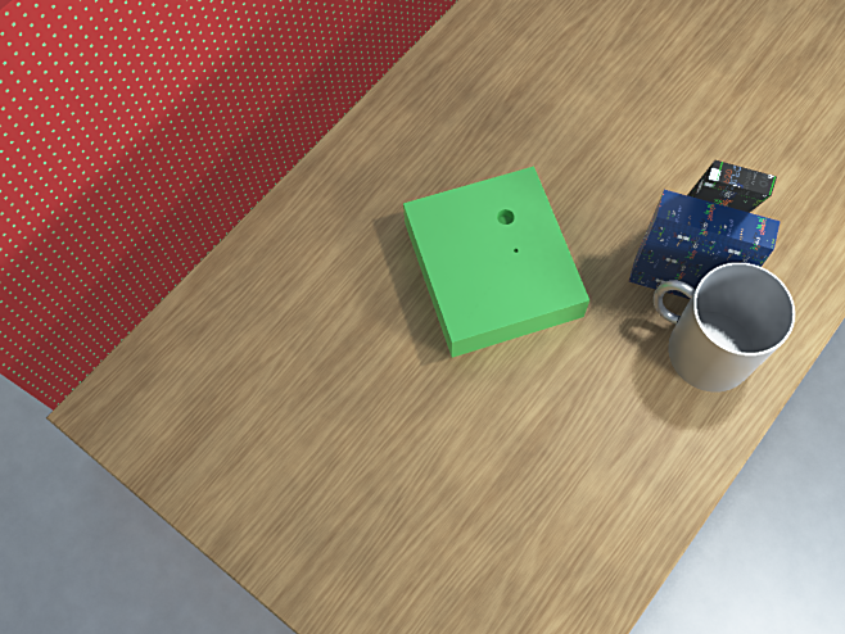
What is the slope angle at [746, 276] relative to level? 90°.
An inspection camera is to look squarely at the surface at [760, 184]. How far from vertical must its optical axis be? 20°.
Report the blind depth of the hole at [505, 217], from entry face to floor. 0.6 inches.
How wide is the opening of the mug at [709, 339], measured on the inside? 3.8 inches.
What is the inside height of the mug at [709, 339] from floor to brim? 4.7 inches.
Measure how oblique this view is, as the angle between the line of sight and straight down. 23°.
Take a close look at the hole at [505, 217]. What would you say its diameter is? 0.8 inches.
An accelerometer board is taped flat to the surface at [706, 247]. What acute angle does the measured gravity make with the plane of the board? 0°.
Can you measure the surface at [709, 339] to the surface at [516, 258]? 9.1 inches.
